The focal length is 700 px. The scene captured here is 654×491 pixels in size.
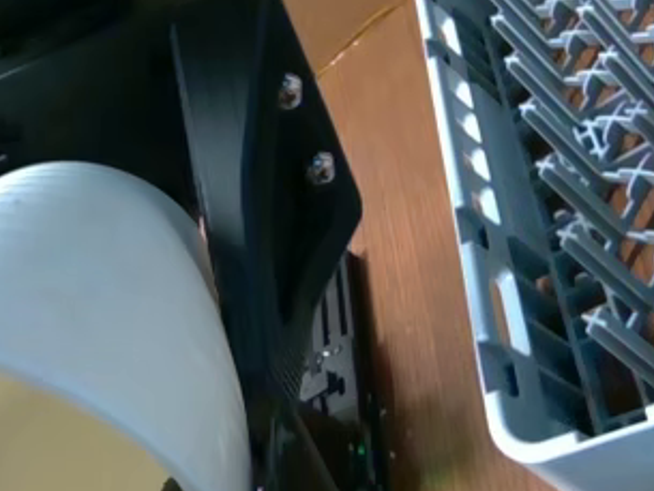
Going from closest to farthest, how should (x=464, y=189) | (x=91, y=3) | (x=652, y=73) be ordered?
(x=91, y=3), (x=464, y=189), (x=652, y=73)

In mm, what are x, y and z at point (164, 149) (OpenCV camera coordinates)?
(-38, -22, 157)

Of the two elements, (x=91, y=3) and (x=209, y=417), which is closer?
(x=209, y=417)

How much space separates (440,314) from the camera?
53.2 centimetres

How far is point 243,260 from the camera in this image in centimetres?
10.9

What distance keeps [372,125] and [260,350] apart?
65.1cm

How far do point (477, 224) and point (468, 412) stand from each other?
12.8cm

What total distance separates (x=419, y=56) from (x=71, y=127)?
622 millimetres

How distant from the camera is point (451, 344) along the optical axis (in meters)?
0.511

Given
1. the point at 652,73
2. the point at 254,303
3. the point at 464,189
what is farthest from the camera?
the point at 652,73

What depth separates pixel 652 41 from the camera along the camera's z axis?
0.502m

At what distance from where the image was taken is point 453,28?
0.574 m

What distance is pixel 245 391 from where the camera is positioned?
101mm

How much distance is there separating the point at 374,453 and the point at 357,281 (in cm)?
16.1

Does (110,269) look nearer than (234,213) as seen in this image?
Yes

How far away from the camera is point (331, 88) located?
0.843 metres

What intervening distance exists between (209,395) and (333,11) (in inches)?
31.79

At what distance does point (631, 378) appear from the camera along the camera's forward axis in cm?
40.4

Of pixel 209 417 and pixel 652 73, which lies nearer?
pixel 209 417

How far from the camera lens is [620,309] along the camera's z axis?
0.423 meters

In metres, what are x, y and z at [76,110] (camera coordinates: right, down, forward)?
(-0.055, -0.029, 0.145)

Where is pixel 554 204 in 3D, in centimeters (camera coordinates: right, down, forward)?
(15.9, -3.0, 51.3)

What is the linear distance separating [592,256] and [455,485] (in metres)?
0.164
